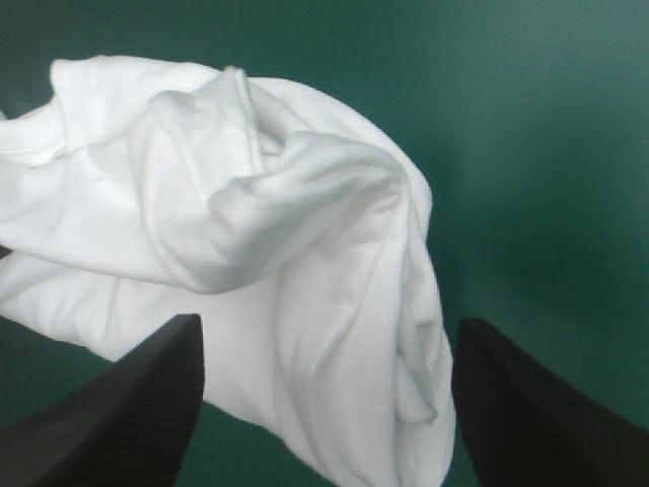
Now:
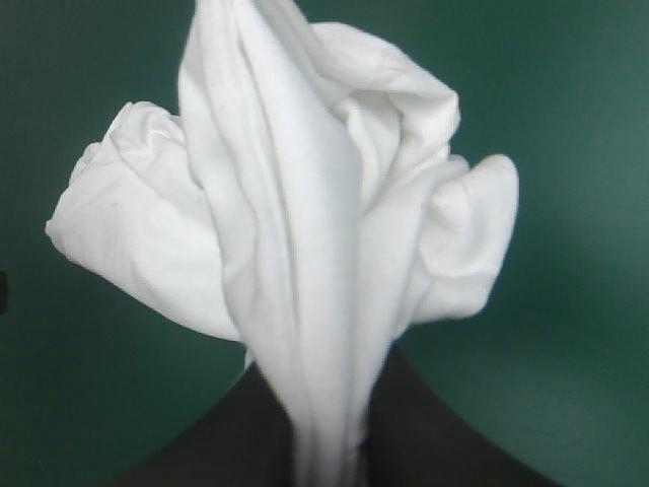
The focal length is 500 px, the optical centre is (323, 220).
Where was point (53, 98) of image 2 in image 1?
out of view
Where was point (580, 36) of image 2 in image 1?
out of view
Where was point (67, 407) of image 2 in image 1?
out of view
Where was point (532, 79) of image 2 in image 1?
out of view
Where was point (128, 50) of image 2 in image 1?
out of view
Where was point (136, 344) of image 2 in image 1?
out of view
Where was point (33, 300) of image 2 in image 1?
out of view
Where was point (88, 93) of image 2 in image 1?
out of view
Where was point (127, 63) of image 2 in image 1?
out of view
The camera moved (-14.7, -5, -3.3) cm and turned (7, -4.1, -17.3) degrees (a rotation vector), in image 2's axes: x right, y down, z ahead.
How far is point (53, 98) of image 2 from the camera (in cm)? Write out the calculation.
Match in image 1: out of view, so can't triangulate
Estimated depth: about 48.6 cm
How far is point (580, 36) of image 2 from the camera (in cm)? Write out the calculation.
Match in image 1: out of view, so can't triangulate
Estimated depth: about 25.3 cm
